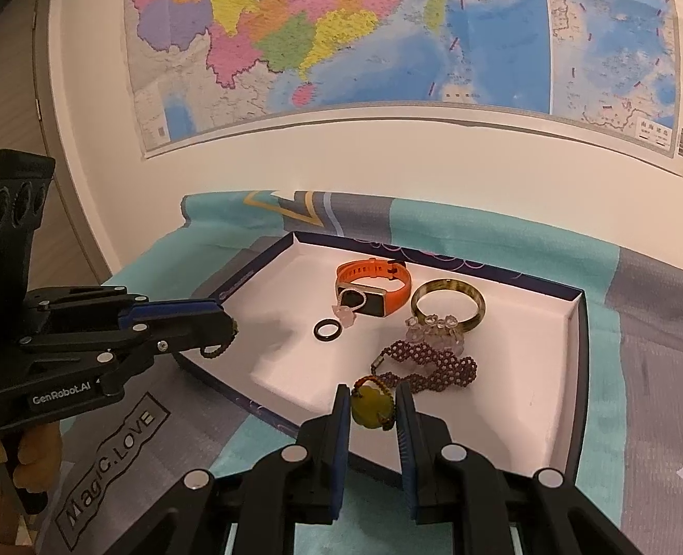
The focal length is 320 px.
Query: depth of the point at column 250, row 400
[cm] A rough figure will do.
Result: It's about 18 centimeters away.
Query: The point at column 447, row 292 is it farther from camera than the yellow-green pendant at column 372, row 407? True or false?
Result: true
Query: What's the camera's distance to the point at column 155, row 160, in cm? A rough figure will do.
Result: 61 centimeters from the camera.
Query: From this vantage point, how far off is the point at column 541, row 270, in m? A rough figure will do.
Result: The camera is 0.28 meters from the point at column 541, row 270.
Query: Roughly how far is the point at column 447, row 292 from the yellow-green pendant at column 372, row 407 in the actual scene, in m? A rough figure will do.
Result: Just about 0.18 meters.
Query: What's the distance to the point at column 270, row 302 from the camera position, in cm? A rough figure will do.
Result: About 30 centimeters.
